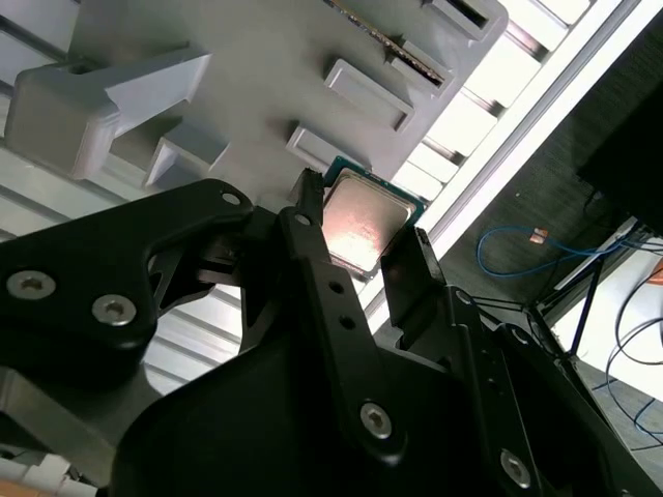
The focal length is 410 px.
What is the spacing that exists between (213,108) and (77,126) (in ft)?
0.465

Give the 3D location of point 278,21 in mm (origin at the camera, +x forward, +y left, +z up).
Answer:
(240, 31, 133)

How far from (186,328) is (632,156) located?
113.7 cm

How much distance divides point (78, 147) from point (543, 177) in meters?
1.261

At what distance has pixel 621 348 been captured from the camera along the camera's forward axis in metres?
1.324

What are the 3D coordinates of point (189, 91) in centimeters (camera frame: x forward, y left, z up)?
(25.8, 9.0, 9.8)

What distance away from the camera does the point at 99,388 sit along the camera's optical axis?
6.4 centimetres

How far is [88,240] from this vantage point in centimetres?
7.5

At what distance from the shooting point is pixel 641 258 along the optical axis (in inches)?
45.28

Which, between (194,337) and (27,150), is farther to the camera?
(194,337)

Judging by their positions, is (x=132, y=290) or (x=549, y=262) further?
(x=549, y=262)

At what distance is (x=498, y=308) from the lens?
48.58 inches

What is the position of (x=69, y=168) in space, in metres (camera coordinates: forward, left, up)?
(0.142, 0.091, 0.027)

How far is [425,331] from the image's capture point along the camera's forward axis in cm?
11.6

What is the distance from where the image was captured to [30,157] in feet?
0.466

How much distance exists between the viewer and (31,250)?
0.067 meters

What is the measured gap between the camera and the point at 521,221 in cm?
125.2

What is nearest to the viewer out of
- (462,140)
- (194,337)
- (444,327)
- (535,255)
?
(444,327)

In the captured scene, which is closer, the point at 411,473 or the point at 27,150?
the point at 411,473

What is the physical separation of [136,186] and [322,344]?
278 millimetres

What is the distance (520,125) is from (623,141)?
103.3 centimetres

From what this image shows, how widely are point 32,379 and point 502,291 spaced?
1483mm

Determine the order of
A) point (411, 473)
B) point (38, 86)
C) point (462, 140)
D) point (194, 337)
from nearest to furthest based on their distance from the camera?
point (411, 473) → point (38, 86) → point (462, 140) → point (194, 337)
